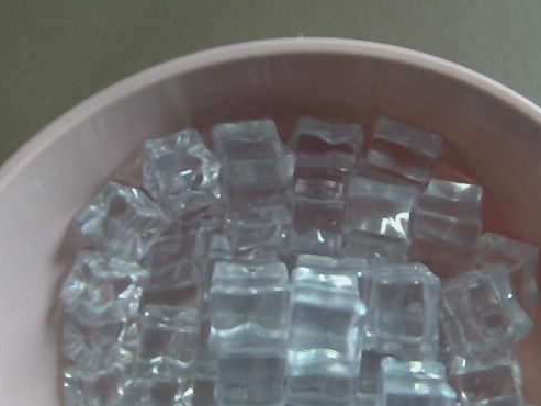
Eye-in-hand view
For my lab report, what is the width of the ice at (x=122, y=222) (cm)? I'd estimate 2.3 centimeters.
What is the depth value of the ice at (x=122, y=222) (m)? Looks like 0.159 meters.
